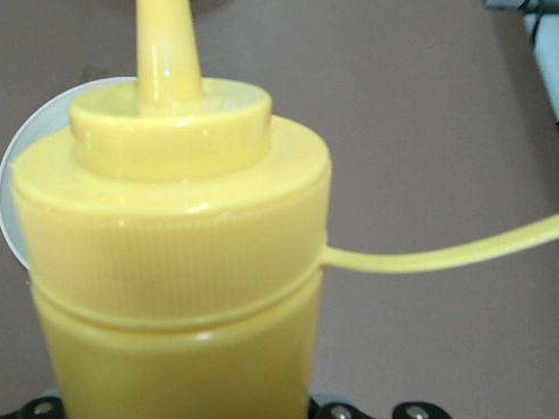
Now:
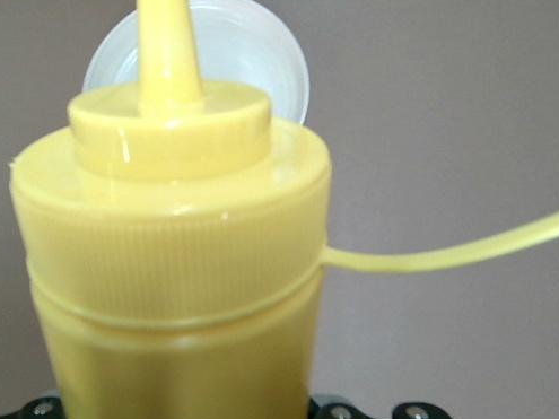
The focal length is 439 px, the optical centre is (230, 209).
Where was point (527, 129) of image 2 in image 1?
[453, 232]
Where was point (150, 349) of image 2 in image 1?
moved
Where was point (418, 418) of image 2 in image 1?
on the gripper
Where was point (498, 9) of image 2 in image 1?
[420, 120]
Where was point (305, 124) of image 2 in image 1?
hidden
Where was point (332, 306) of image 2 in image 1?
out of view
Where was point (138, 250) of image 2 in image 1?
moved
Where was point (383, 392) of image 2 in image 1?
out of view
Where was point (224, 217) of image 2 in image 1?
moved
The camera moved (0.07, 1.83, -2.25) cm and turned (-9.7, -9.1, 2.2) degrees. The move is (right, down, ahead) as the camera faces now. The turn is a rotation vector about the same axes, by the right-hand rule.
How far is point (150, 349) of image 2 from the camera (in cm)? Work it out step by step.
Match in image 1: it moved, so can't triangulate
Depth by eye ≈ 6.7 cm
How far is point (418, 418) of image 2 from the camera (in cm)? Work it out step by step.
Match in image 1: it moves with the camera, so can't triangulate
Depth by eye ≈ 10.1 cm
